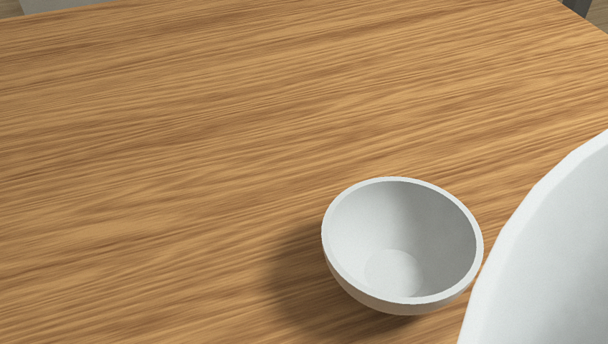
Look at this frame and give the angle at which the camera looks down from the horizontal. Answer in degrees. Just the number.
45

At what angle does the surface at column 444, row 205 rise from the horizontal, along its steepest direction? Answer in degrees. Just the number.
82

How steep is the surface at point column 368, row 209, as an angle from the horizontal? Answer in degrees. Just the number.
62

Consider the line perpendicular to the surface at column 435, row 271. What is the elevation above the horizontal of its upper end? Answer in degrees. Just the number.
48

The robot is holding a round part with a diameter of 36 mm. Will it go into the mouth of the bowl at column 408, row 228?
yes

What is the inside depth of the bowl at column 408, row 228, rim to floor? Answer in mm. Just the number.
37

